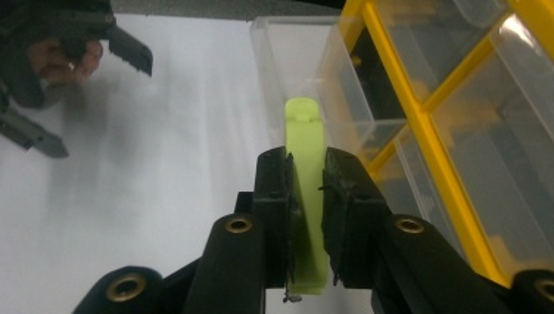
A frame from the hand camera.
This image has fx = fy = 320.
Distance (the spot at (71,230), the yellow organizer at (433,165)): 0.286 m
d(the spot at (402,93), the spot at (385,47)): 0.047 m
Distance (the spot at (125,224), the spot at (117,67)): 0.184 m
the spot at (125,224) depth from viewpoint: 0.272 m
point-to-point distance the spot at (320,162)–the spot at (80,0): 0.246 m
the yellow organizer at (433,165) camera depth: 0.214 m
